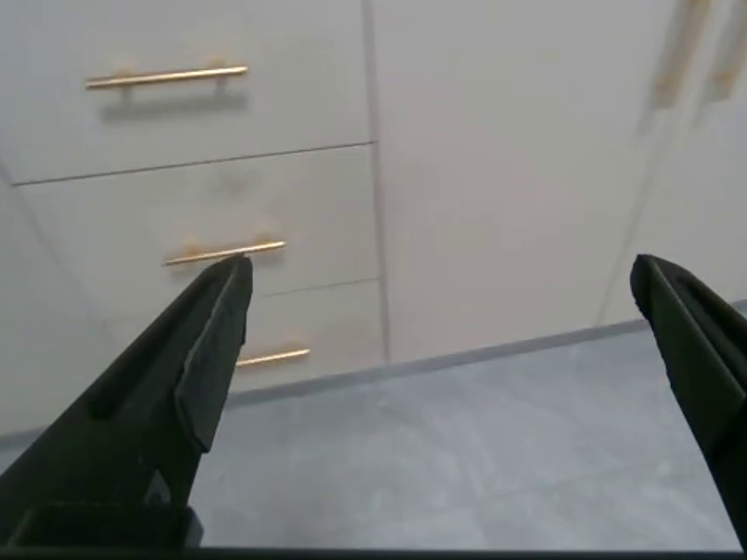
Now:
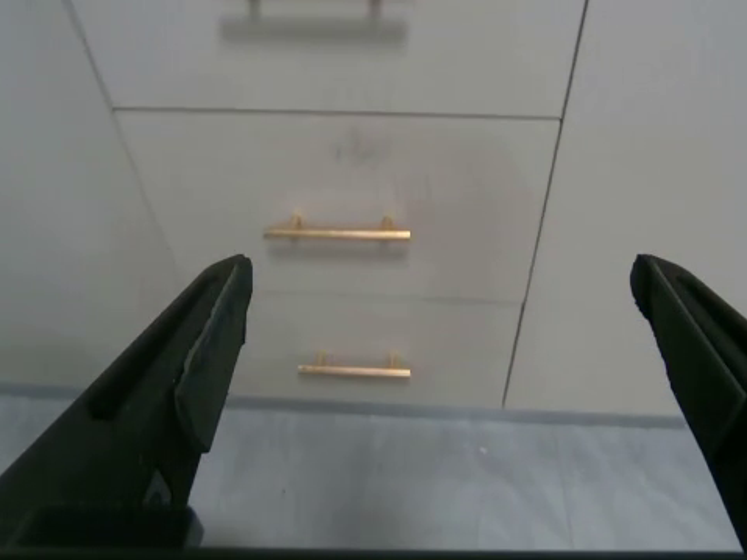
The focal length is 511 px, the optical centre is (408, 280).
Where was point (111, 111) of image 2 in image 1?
[11, 187]
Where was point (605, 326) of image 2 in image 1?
[448, 282]
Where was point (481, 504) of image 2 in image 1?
[387, 443]
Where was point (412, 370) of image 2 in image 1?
[309, 348]
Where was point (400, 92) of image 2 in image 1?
[251, 141]
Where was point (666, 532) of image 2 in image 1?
[527, 426]
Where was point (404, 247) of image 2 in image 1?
[281, 253]
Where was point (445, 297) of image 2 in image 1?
[321, 284]
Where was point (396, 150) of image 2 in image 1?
[258, 182]
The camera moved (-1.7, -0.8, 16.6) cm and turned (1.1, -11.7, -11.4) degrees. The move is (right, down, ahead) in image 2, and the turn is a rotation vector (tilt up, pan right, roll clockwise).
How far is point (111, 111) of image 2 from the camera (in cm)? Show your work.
Match in image 1: (11, 187)
Lens distortion: small
Corrected for the turn = (11, 187) rotated by (-1.1, 11.7, 11.4) degrees = (179, 150)
Parallax in x = 179 - 111 = 68 px
Pixels from centre = 179 - 408 = -229 px
Depth = (focal length * move right - pixels from centre * move ahead) / parallax = (511 * (-1.7) - (-229) * 16.6) / 68 = (-868.7 - (-3801.4)) / 68 = 2932.7 / 68 = 43.1 cm
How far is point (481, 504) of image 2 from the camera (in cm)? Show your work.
Match in image 1: (387, 443)
Lens distortion: small
Corrected for the turn = (387, 443) rotated by (-1.1, 11.7, 11.4) degrees = (458, 458)
Parallax in y = 458 - 504 = -46 px
Pixels from centre = 458 - 280 = 178 px
Depth = (focal length * move down - pixels from centre * move ahead) / parallax = (511 * (-0.8) - 178 * 16.6) / (-46) = (-408.8 - 2954.8) / (-46) = -3363.6 / (-46) = 73.1 cm
